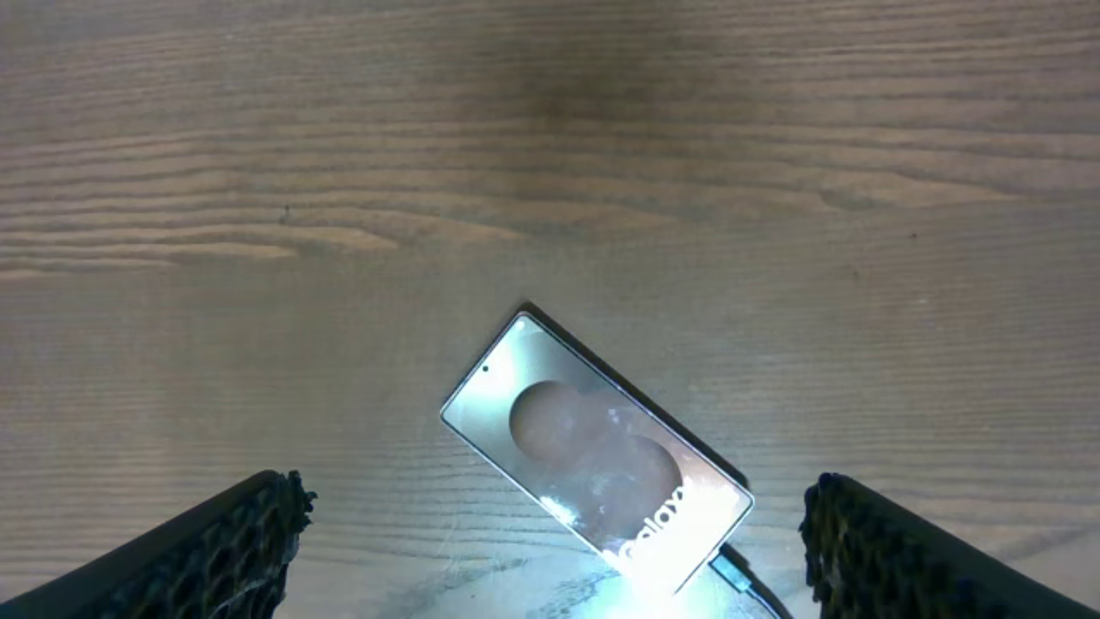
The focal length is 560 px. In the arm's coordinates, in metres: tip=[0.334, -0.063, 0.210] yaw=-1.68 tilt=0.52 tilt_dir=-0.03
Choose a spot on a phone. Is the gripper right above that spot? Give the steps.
Phone: at (559, 423)
Going straight down, the gripper lands at: (568, 398)
Gap right in the image ≈ -0.004 m
Gap up in the image ≈ -0.015 m
Image right, in the arm's axes = (cos(yaw), sin(yaw)) = (cos(-1.68), sin(-1.68)) = (-0.109, -0.994)
Image up, in the arm's axes = (-sin(yaw), cos(yaw)) = (0.994, -0.109)
Move = gap right × image right + gap up × image up = -0.004 × (-0.109, -0.994) + (-0.015) × (0.994, -0.109) = (-0.014, 0.006) m
Target = tip + move = (0.334, -0.063) + (-0.014, 0.006) = (0.320, -0.057) m
Length of the move = √((-0.014)² + 0.006²) = 0.015 m
Lined up (within 0.02 m)? 0.015 < 0.02, so yes
